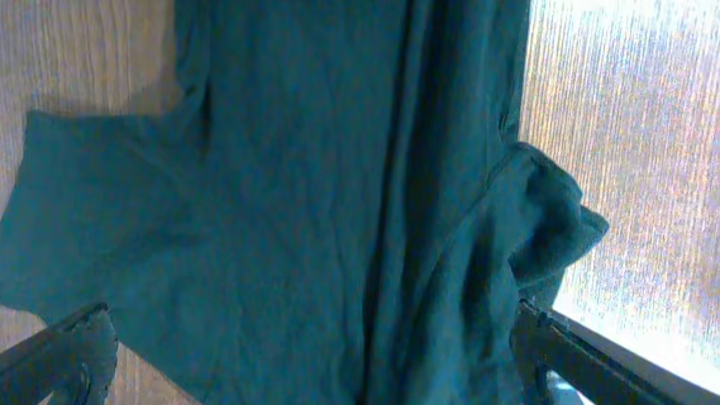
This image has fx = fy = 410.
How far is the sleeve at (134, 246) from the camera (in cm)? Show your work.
Real size ≈ 14.5 cm
Edge pixels: (7, 210), (231, 274)
Size in pixels = √((231 − 7)² + (274 − 210)²) = 233 px
Distance = focal length × real size / size in pixels = 410 × 14.5 / 233 = 25.5 cm
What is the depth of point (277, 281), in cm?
25.5
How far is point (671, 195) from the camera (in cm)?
23.9
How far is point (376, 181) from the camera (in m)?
0.240
